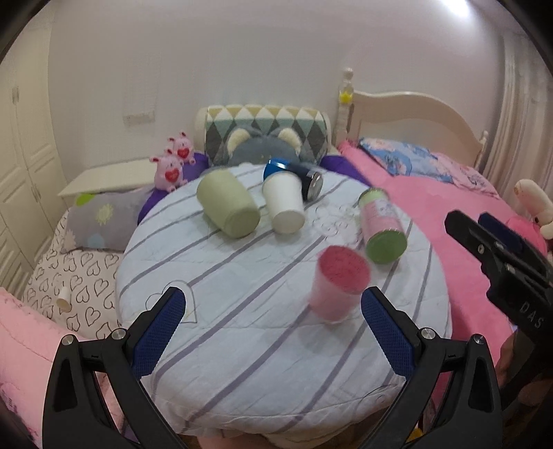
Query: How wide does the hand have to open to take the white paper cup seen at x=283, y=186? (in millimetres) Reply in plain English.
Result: A gripper closing on the white paper cup seen at x=283, y=186 needs an opening of about 58 millimetres.
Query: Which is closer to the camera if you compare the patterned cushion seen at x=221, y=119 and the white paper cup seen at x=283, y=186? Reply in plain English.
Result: Between the patterned cushion seen at x=221, y=119 and the white paper cup seen at x=283, y=186, the one closer to the camera is the white paper cup.
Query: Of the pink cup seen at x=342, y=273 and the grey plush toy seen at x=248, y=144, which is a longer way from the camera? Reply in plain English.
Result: Ranking the pink cup seen at x=342, y=273 and the grey plush toy seen at x=248, y=144 by depth, the farther comes out as the grey plush toy.
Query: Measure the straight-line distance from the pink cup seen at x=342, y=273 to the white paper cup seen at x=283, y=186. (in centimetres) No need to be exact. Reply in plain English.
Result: Going straight from the pink cup seen at x=342, y=273 to the white paper cup seen at x=283, y=186 covers 18 centimetres.
